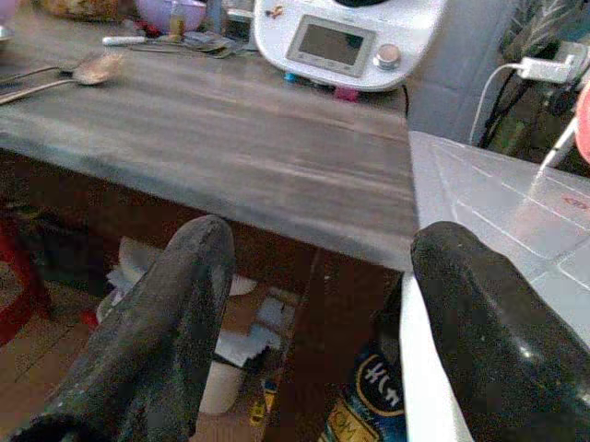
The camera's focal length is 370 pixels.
1. Check whether the camera can see a white kitchen machine.
Yes
2. The spot at pixel [317, 252] — depth? (Unit: mm) Reply in plain English.
In this image, the depth of the spot at pixel [317, 252] is roughly 273 millimetres.
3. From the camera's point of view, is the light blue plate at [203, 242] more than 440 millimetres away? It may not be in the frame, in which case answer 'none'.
none
